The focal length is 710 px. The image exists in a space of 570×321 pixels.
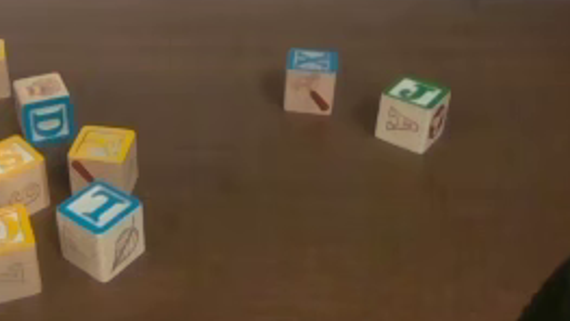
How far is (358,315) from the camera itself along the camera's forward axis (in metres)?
0.334

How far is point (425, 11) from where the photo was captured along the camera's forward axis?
0.606 meters

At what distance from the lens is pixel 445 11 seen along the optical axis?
0.608 metres

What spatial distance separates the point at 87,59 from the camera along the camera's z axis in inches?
19.86

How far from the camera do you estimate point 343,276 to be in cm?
35.1

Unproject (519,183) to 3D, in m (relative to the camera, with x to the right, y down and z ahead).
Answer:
(0.124, 0.011, 0.423)

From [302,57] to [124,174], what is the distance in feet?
0.505

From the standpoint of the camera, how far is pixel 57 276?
13.03 inches

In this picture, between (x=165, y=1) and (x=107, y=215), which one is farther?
(x=165, y=1)

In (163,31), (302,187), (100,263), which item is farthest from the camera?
(163,31)

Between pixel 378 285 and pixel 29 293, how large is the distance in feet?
0.530

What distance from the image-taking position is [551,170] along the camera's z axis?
0.437 metres

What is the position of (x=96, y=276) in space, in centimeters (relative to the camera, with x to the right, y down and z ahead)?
(-8.9, 5.5, 33.0)

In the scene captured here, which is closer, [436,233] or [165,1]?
[436,233]

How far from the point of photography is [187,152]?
1.380 ft

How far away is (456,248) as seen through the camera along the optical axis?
0.375 metres

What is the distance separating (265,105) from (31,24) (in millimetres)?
220

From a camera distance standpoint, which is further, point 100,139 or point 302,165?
point 302,165

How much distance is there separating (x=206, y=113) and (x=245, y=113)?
0.025 m

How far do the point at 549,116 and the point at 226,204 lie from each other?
22.4 centimetres

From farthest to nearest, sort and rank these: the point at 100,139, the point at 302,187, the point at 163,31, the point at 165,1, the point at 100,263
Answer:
the point at 165,1
the point at 163,31
the point at 302,187
the point at 100,139
the point at 100,263

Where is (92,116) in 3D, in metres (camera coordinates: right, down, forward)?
(-0.124, -0.028, 0.443)

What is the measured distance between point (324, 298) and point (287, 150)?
0.115 metres
